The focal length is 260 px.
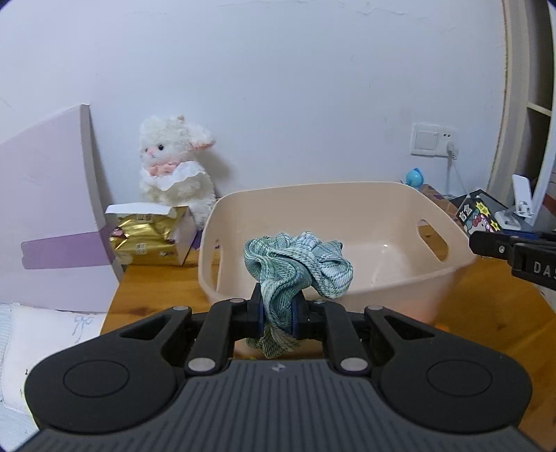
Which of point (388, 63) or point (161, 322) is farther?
point (388, 63)

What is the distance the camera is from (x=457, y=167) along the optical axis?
65.1cm

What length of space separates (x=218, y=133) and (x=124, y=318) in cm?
41.5

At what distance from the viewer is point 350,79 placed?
0.500 meters

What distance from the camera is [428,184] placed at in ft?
2.200

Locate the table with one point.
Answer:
(487, 313)

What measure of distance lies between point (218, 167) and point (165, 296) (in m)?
0.330

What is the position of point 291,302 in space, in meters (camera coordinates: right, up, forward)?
(0.006, -0.037, 0.123)

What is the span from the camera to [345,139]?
0.578m

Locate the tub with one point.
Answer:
[382,278]

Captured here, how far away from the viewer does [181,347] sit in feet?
0.256

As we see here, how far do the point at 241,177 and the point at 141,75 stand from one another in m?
0.340

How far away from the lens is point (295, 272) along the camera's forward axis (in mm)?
128

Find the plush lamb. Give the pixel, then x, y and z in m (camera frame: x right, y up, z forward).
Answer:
(174, 174), at (-0.188, 0.094, 0.439)

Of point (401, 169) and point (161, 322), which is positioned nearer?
point (161, 322)

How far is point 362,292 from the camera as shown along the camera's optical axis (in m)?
0.199

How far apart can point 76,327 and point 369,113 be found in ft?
3.223

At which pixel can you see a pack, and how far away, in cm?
(146, 240), 39.7 cm

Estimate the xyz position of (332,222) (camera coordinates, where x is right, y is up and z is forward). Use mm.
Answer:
(85, 6, 403)

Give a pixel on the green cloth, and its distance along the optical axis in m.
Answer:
(299, 268), 0.129 m

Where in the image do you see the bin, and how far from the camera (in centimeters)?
(348, 216), 39.9 centimeters

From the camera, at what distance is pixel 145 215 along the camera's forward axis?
1.343 ft

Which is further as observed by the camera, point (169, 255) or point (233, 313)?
point (169, 255)
